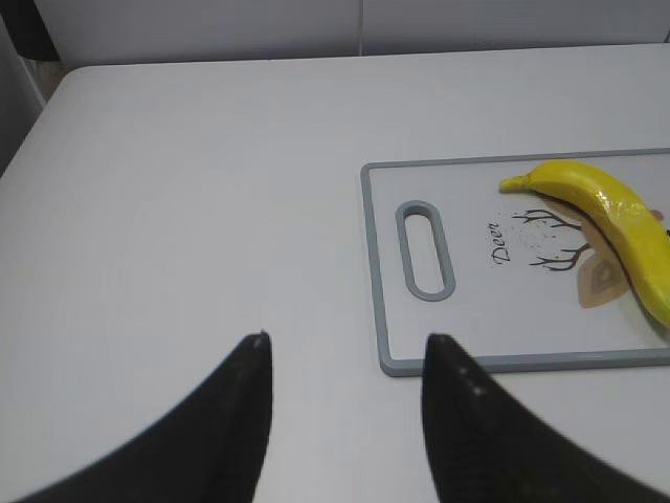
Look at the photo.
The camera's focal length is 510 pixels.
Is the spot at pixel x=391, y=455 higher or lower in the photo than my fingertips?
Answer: Lower.
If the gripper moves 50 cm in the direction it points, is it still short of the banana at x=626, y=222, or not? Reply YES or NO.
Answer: NO.
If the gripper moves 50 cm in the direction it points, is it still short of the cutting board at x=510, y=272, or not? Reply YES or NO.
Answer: NO.
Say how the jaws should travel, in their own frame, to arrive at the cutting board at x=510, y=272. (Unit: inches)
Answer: Right by 5.4 in / down by 4.1 in / forward by 11.2 in.
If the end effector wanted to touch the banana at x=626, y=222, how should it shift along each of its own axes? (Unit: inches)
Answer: Right by 9.0 in / down by 2.5 in / forward by 11.6 in.
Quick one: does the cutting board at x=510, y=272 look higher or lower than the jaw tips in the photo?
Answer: Higher.
